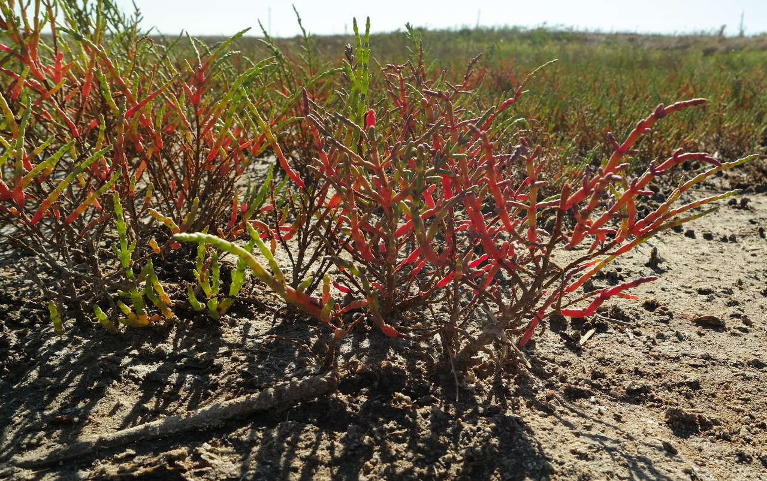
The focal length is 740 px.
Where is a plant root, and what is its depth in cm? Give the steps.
Location: (195, 419)
Opposite edges: (18, 465), (340, 377)
Apparent size = √((340 − 18)² + (465 − 377)²) = 334 px
Physical size ≈ 15.2 cm
Depth = focal length × physical size / apparent size = 740 × 15.2 / 334 = 33.7 cm
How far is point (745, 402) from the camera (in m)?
0.382
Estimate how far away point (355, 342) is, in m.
0.407
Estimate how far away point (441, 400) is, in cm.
36.0
